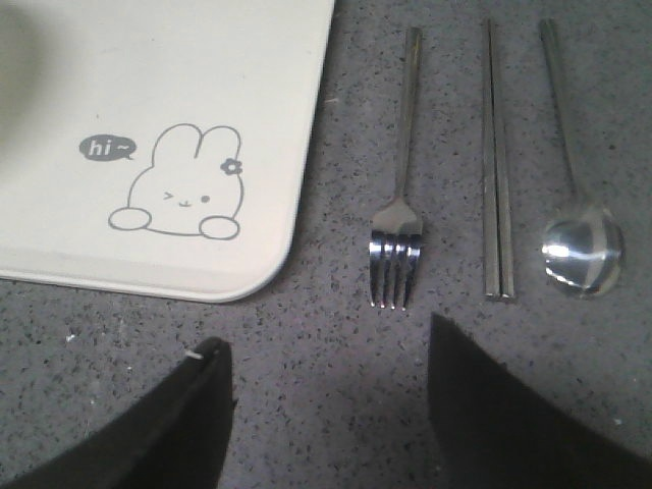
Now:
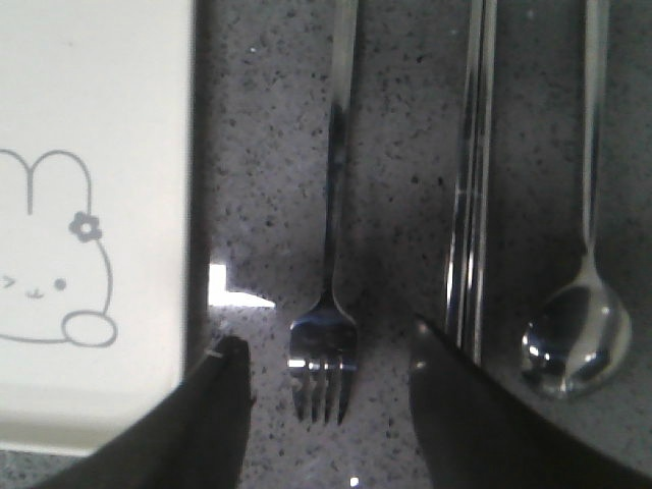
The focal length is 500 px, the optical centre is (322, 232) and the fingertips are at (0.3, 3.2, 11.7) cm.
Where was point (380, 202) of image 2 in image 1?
[433, 164]
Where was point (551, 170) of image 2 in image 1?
[545, 152]
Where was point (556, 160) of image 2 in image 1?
[548, 147]
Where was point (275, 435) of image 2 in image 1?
[351, 316]
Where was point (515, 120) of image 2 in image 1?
[518, 126]
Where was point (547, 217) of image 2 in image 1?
[548, 178]
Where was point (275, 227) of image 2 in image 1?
[359, 176]
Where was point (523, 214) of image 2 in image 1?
[531, 175]
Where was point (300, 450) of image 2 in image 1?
[371, 330]
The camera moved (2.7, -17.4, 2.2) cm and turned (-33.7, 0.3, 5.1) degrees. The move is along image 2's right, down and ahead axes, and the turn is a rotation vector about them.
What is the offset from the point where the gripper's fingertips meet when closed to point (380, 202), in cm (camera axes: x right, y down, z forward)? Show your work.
Match in image 1: (433, 164)
Lens distortion: small
Without the rotation = (433, 164) rotated by (33.7, -0.3, -5.1) degrees = (441, -224)
Parallax in y = -224 - 202 = -426 px
Pixels from centre = -224 - 232 = -456 px
Depth = (focal length * move down - pixels from centre * move ahead) / parallax = (500 * (-17.4) - (-456) * 2.2) / (-426) = (-8700 - (-1003.2)) / (-426) = -7696.8 / (-426) = 18.1 cm
Right of the camera = (x - centre x) * depth / focal length = (380 - 322) * 18.1 / 500 = 2.1 cm
Down from the camera = (y - centre y) * depth / focal length = (202 - 232) * 18.1 / 500 = -1.1 cm
Offset = (right, down, depth) - fingertips = (2.1, -1.1, 18.1) - (0.3, 3.2, 11.7) = (1.8, -4.3, 6.4) cm
Between the fingers? no
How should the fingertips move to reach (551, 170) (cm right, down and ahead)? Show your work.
Match in image 1: (545, 152)
Lens distortion: small
Without the rotation = (545, 152) rotated by (33.7, -0.3, -5.1) degrees = (595, -261)
Parallax in y = -261 - 170 = -431 px
Pixels from centre = -261 - 232 = -493 px
Depth = (focal length * move down - pixels from centre * move ahead) / parallax = (500 * (-17.4) - (-493) * 2.2) / (-431) = (-8700 - (-1084.6)) / (-431) = -7615.4 / (-431) = 17.7 cm
Right of the camera = (x - centre x) * depth / focal length = (551 - 322) * 17.7 / 500 = 8.1 cm
Down from the camera = (y - centre y) * depth / focal length = (170 - 232) * 17.7 / 500 = -2.2 cm
Offset = (right, down, depth) - fingertips = (8.1, -2.2, 17.7) - (0.3, 3.2, 11.7) = (7.8, -5.4, 6.0) cm
Between the fingers? no
